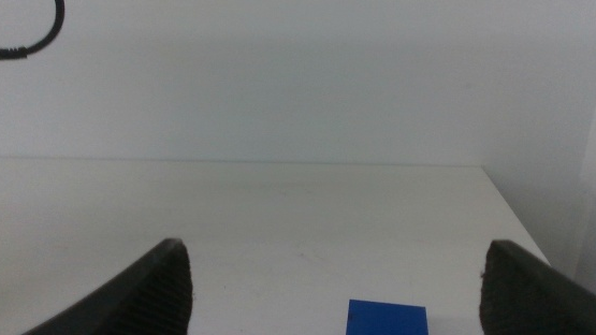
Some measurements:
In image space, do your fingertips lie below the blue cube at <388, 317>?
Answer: no
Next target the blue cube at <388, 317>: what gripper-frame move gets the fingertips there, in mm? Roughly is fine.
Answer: right 45, down 150, forward 167
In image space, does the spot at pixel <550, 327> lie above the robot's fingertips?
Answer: no
